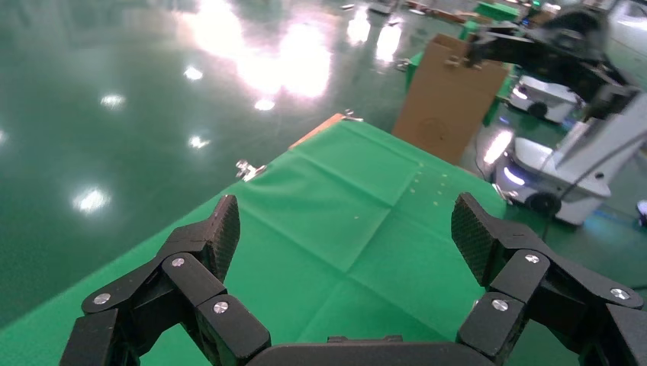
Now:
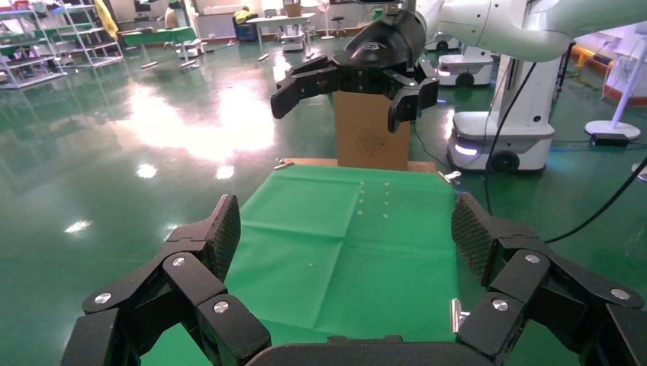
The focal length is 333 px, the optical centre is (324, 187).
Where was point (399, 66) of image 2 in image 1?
[589, 64]
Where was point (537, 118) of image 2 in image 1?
[600, 176]
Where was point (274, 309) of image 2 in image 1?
[315, 242]
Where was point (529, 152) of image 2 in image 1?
[574, 204]
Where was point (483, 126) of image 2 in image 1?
[541, 161]
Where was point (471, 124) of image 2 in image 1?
[531, 155]
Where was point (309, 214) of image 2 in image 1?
[366, 172]
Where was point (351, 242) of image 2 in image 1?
[398, 213]
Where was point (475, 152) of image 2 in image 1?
[522, 183]
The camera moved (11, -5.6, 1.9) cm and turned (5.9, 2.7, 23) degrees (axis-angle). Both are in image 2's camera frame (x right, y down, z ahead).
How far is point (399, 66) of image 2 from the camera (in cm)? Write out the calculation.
Match in image 1: (589, 64)
Lens distortion: small
Without the rotation = (589, 64) rotated by (-5.9, -2.7, -23) degrees = (497, 21)
Disparity in x = 497 − 399 = 98 px
Pixels from centre = 497 − 324 = 173 px
Depth = (focal length × move right − pixels from centre × move ahead) / disparity = (333 × 11 − 173 × 1.9) / 98 = (3663 − 328.7) / 98 = 3334.3 / 98 = 34.0 cm
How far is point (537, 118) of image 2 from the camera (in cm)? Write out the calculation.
Match in image 1: (600, 176)
Lens distortion: small
Without the rotation = (600, 176) rotated by (-5.9, -2.7, -23) degrees = (553, 110)
Disparity in x = 553 − 537 = 16 px
Pixels from centre = 553 − 324 = 229 px
Depth = (focal length × move right − pixels from centre × move ahead) / disparity = (333 × 11 − 229 × 1.9) / 16 = (3663 − 435.1) / 16 = 3227.9 / 16 = 201.7 cm
